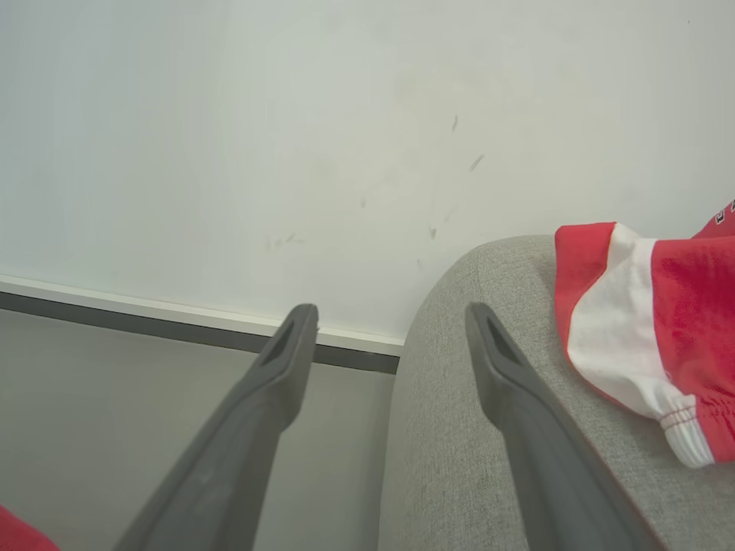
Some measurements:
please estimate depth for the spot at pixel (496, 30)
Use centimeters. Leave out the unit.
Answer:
35.2
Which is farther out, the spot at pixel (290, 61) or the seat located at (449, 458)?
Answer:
spot at pixel (290, 61)
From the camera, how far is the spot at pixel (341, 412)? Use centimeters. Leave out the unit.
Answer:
51.8
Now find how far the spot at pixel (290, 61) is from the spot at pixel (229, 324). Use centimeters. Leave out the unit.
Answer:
35.7
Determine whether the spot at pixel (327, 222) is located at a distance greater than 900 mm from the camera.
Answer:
No.
